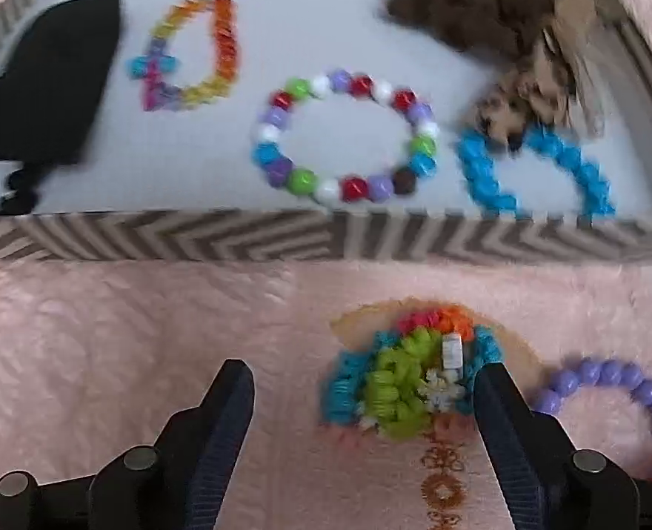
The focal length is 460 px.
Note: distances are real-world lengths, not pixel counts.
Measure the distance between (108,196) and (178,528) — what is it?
0.433 feet

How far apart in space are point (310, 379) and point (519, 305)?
2.90 inches

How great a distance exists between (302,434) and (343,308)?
4.2cm

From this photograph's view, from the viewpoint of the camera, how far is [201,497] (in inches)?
3.00

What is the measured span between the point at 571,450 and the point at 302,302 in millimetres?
92

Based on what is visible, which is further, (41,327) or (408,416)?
(41,327)

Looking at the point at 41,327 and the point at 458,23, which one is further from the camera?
the point at 458,23

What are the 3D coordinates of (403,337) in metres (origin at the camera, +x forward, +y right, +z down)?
(0.133, 0.023, 0.021)

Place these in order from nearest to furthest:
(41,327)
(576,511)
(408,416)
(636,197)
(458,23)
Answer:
1. (576,511)
2. (408,416)
3. (41,327)
4. (636,197)
5. (458,23)

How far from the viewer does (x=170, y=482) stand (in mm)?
73

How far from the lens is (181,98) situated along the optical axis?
0.177 m

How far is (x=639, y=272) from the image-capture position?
148mm

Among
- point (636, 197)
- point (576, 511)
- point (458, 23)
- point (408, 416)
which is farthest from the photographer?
point (458, 23)

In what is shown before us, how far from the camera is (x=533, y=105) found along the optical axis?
150 mm

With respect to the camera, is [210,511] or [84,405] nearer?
[210,511]

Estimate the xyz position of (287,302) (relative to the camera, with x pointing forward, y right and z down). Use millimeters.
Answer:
(145, -12, 12)

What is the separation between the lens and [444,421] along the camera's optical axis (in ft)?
0.421

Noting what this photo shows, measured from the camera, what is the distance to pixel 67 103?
0.504 feet

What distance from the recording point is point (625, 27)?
17.0 centimetres

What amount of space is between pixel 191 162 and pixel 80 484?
12.3cm

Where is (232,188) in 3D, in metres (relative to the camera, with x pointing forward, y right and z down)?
(0.161, -0.034, -0.027)

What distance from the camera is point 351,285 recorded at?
0.148 m

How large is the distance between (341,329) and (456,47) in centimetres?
14.4
